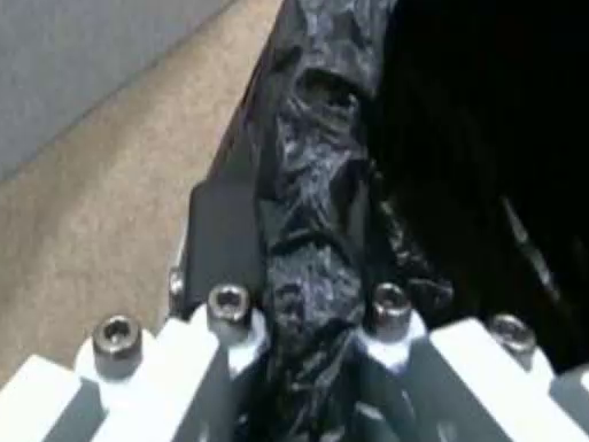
Operator: Which is more close to camera, the spot at pixel (365, 53) or the spot at pixel (91, 295)?
Robot: the spot at pixel (365, 53)
Operator: Measure the straight-line distance from the spot at pixel (91, 295) to the spot at pixel (176, 56). In inches, please.
Robot: 9.0 in
Operator: is the spot at pixel (176, 56) behind the spot at pixel (106, 40) depth-wise
Robot: yep
